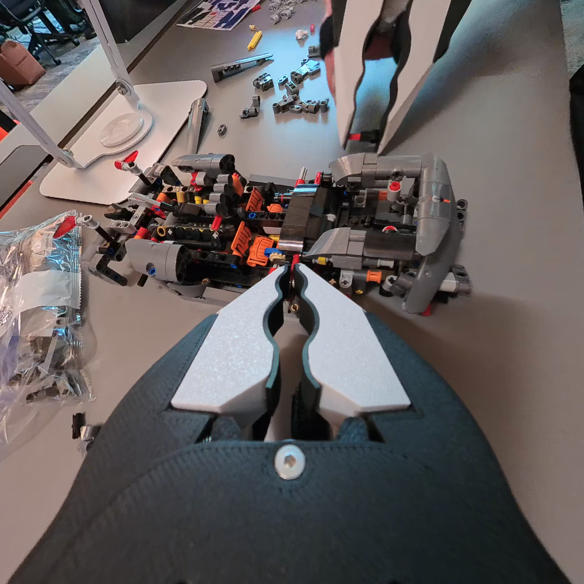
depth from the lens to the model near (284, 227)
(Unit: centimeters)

That's 15.7 centimeters.

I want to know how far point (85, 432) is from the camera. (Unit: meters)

Maybe 0.165 meters.

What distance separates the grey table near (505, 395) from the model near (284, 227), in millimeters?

Straight line: 155 millimeters.

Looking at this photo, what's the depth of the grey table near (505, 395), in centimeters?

Roughly 13.1 centimeters.

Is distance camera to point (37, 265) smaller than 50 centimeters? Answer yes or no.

Yes

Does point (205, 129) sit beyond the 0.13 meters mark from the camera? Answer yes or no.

Yes

